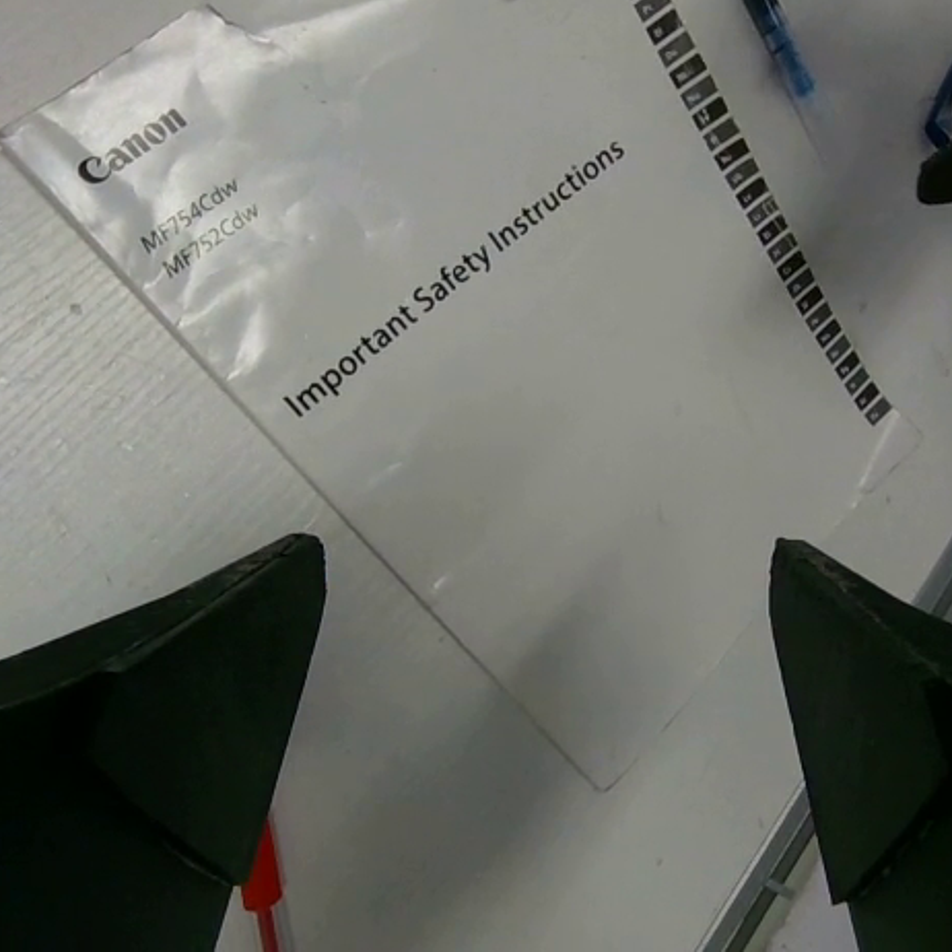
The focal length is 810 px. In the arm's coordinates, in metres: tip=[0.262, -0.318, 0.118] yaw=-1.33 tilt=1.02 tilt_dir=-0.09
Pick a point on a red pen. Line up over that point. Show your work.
Red pen: pixel (264, 891)
Where the gripper would land: (389, 537)
Error right in the image ≈ -0.034 m
Error up in the image ≈ -0.097 m
Image right, in the arm's axes = (cos(yaw), sin(yaw)) = (cos(-1.33), sin(-1.33)) = (0.238, -0.971)
Image up, in the arm's axes = (-sin(yaw), cos(yaw)) = (0.971, 0.238)
Move = error right × image right + error up × image up = -0.034 × (0.238, -0.971) + (-0.097) × (0.971, 0.238) = (-0.102, 0.010) m
Target = tip + move = (0.262, -0.318) + (-0.102, 0.010) = (0.160, -0.308) m
Distance to move = √((-0.102)² + 0.010²) = 0.102 m
Already lined up (within 0.02 m)? 0.102 ≥ 0.02, so no
